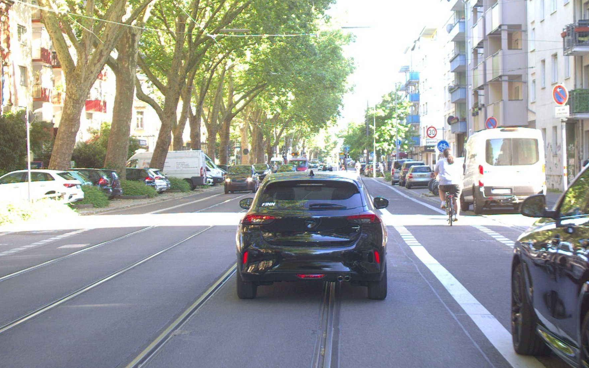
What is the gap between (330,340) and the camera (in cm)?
1009

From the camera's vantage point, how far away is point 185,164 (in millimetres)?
69405

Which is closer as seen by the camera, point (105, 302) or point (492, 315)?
point (492, 315)

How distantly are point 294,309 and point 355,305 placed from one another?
0.74 m

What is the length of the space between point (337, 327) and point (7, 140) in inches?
2077

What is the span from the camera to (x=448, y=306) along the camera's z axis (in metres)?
12.5

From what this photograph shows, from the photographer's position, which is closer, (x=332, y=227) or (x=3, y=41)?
(x=332, y=227)

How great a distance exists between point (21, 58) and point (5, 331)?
66.9 metres

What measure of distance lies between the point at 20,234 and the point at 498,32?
46.9 meters

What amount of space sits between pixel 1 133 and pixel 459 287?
50.3 metres

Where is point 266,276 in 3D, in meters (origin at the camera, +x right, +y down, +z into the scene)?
(-0.30, 0.96, 11.96)

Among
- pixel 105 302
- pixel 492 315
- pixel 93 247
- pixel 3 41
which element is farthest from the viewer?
pixel 3 41

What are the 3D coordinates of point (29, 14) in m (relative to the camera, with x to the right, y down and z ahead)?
(-17.93, -11.38, 76.77)

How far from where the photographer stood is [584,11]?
50.0 metres

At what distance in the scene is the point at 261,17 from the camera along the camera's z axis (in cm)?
6855

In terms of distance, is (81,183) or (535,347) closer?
(535,347)

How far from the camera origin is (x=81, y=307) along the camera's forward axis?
40.8ft

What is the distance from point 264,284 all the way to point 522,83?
192 feet

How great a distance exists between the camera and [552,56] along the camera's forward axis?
57.7 metres

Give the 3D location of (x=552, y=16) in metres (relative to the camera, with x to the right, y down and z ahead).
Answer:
(13.13, -8.45, 57.81)

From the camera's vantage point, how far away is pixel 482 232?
24.8 m

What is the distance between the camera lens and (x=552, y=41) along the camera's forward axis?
5762 cm

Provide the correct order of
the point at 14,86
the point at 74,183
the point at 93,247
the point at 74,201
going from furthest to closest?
the point at 14,86 > the point at 74,183 > the point at 74,201 > the point at 93,247
